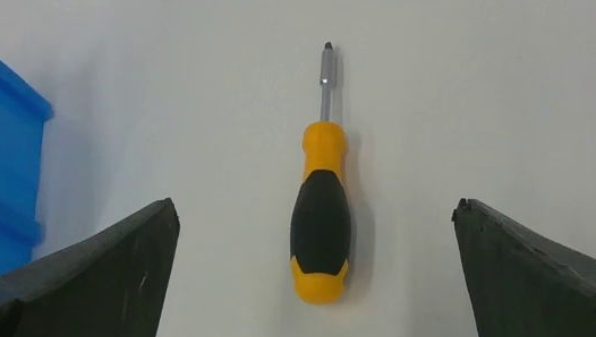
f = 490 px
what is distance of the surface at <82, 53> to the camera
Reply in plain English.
The estimated depth of the surface at <82, 53> from the camera is 19.3 in.
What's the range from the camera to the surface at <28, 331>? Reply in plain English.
The camera sees the surface at <28, 331> at a depth of 3.0 in.
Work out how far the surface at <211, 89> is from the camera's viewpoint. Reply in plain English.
As far as I can tell, the surface at <211, 89> is 15.3 in from the camera.
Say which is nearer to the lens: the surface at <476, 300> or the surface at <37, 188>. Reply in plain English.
The nearer to the camera, of the surface at <476, 300> and the surface at <37, 188>, is the surface at <476, 300>.
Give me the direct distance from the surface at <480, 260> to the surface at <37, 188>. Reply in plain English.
Straight-line distance, the surface at <480, 260> to the surface at <37, 188>: 14.8 in.
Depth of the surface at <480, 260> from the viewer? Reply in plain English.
The distance from the camera to the surface at <480, 260> comes out to 4.9 in.
